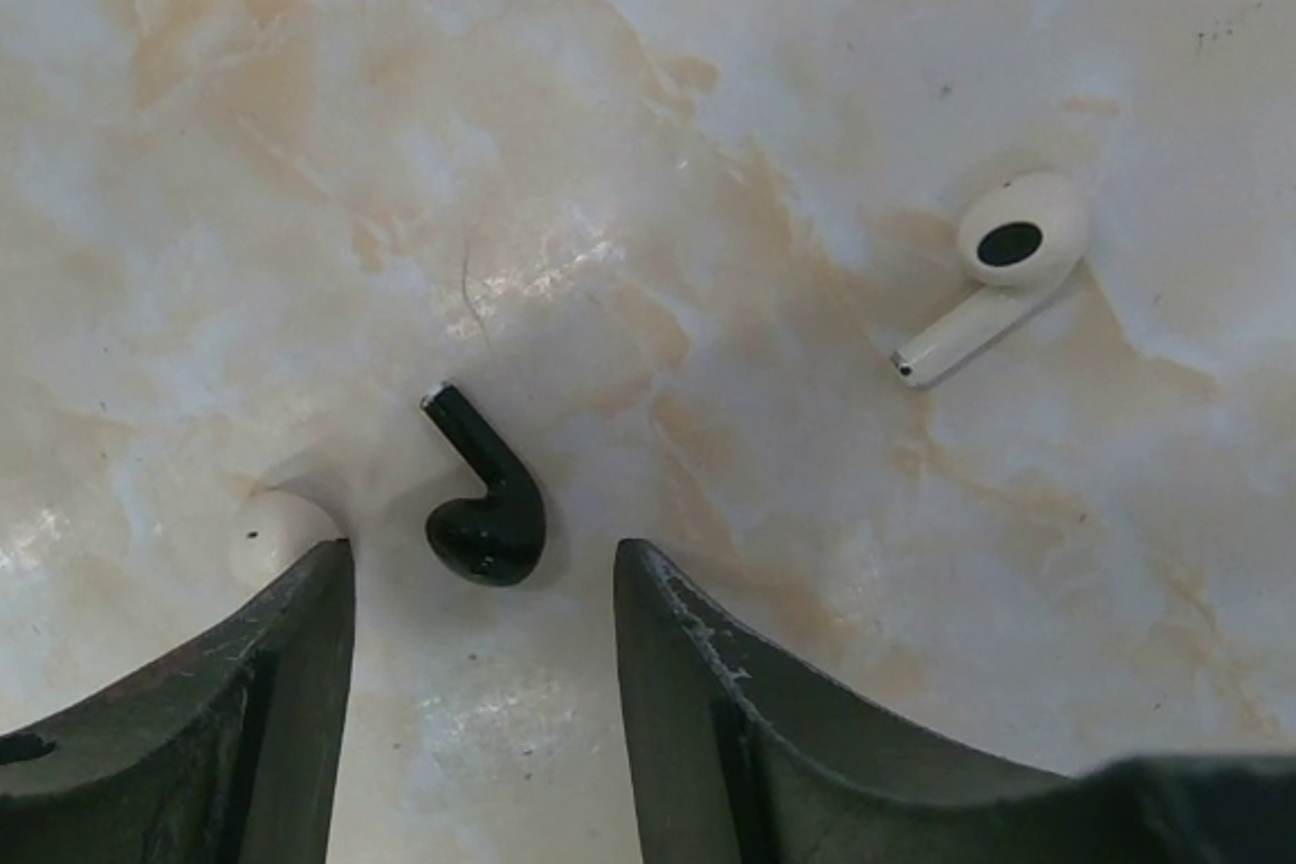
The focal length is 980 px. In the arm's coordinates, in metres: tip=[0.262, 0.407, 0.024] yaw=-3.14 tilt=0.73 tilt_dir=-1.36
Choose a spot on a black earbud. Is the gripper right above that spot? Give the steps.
Black earbud: pixel (486, 530)
Where the gripper would land: (488, 552)
Gap right in the picture ≈ 0.000 m
Gap up in the picture ≈ 0.004 m
Picture right, in the arm's axes = (cos(yaw), sin(yaw)) = (cos(-3.14), sin(-3.14)) = (-1.000, -0.002)
Picture up, in the arm's axes = (-sin(yaw), cos(yaw)) = (0.002, -1.000)
Move = gap right * picture right + gap up * picture up = 0.000 * (-1.000, -0.002) + 0.004 * (0.002, -1.000) = (0.000, -0.004) m
Goal = tip + move = (0.262, 0.407) + (0.000, -0.004) = (0.262, 0.403) m
Length of the move = sqrt(0.000^2 + (-0.004)^2) = 0.004 m
Lined up (within 0.02 m)? 0.004 < 0.02, so yes
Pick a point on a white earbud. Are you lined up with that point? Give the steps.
White earbud: pixel (1023, 239)
Where the gripper would land: (488, 552)
Gap right in the picture ≈ 0.069 m
Gap up in the picture ≈ 0.049 m
Picture right, in the arm's axes = (cos(yaw), sin(yaw)) = (cos(-3.14), sin(-3.14)) = (-1.000, -0.002)
Picture up, in the arm's axes = (-sin(yaw), cos(yaw)) = (0.002, -1.000)
Move = gap right * picture right + gap up * picture up = 0.069 * (-1.000, -0.002) + 0.049 * (0.002, -1.000) = (-0.069, -0.049) m
Goal = tip + move = (0.262, 0.407) + (-0.069, -0.049) = (0.193, 0.358) m
Length of the move = sqrt((-0.069)^2 + (-0.049)^2) = 0.085 m
Lined up (within 0.02 m)? 0.085 >= 0.02, so no
